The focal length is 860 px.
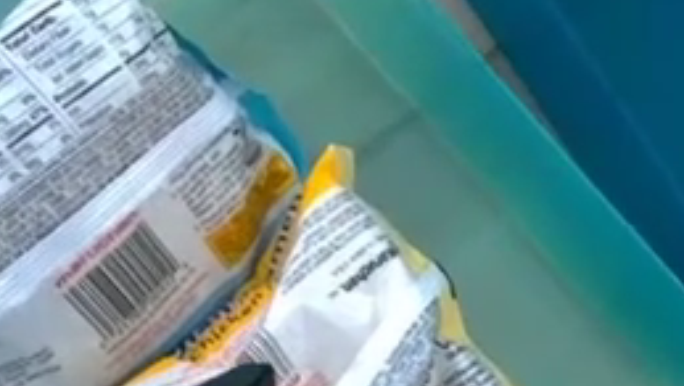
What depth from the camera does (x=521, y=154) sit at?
11.20 inches

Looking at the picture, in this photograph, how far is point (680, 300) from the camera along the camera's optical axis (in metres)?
0.24

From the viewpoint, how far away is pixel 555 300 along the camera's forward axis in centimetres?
29.8

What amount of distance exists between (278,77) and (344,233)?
0.08m

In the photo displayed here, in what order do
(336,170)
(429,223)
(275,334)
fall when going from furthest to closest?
(429,223)
(336,170)
(275,334)

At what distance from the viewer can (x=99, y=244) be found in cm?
24.2

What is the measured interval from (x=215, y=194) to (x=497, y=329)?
0.355ft

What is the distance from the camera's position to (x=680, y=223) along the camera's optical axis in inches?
9.53

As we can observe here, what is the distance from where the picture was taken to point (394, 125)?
306 mm

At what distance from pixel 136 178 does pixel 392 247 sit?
0.07m

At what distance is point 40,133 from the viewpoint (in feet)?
0.77

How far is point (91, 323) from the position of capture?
0.24m

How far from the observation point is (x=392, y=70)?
0.31 meters

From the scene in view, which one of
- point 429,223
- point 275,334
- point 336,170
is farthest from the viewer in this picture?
point 429,223

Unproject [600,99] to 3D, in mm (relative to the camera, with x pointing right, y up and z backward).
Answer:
(76, 28, -246)

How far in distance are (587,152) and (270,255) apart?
0.360 ft

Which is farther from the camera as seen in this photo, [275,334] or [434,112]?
[434,112]

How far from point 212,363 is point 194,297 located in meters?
0.03

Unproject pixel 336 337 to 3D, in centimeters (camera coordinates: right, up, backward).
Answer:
(-0.1, -3.9, -23.2)

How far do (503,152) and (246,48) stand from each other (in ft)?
0.31

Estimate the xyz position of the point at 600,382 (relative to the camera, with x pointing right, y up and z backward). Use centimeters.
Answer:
(9.2, -6.8, -29.3)

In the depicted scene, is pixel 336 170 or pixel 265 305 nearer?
pixel 265 305

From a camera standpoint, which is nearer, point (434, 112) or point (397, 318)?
point (397, 318)
